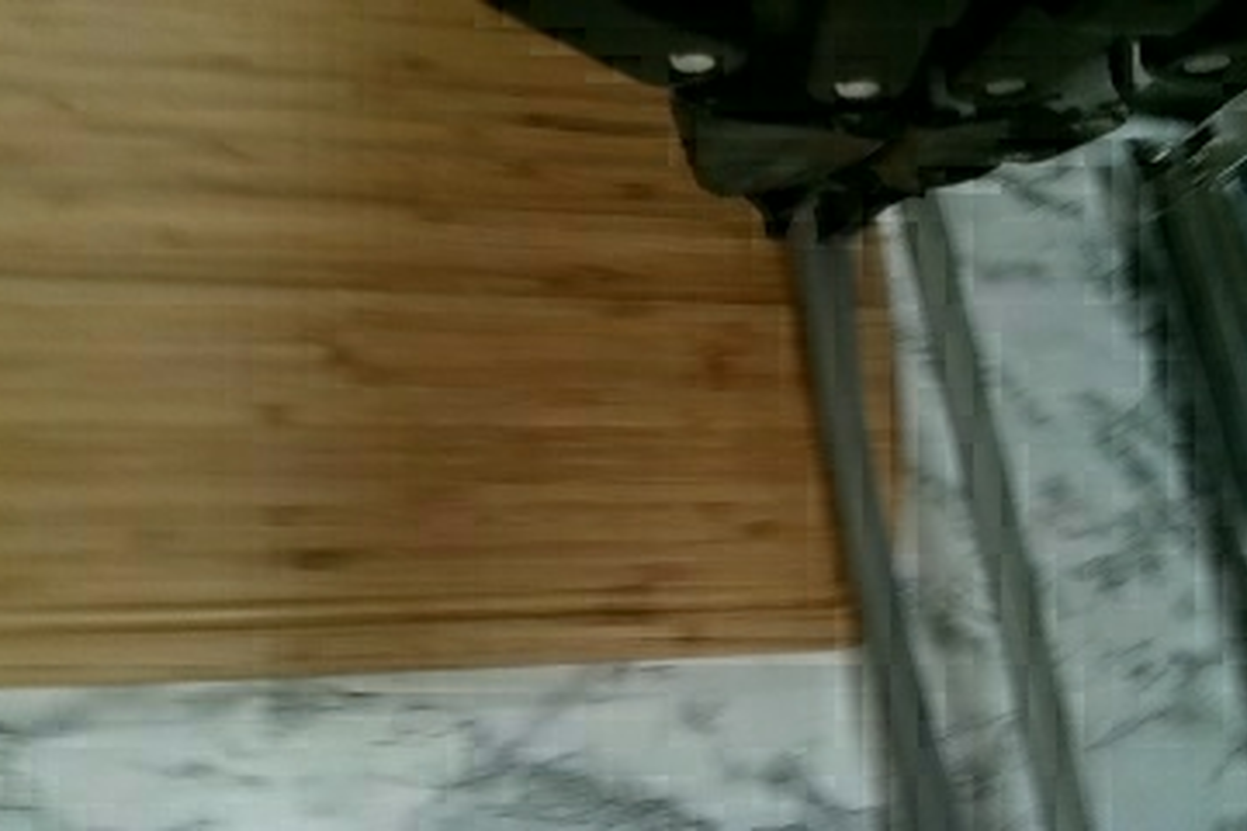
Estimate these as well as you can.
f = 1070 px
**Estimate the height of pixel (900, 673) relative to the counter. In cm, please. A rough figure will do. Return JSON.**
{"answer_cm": 3}

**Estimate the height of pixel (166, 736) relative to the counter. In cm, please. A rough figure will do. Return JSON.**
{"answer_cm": 0}

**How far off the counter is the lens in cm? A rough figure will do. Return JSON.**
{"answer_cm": 38}

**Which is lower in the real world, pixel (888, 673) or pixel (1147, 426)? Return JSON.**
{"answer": "pixel (1147, 426)"}

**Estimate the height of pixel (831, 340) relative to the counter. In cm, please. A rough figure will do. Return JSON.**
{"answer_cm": 2}

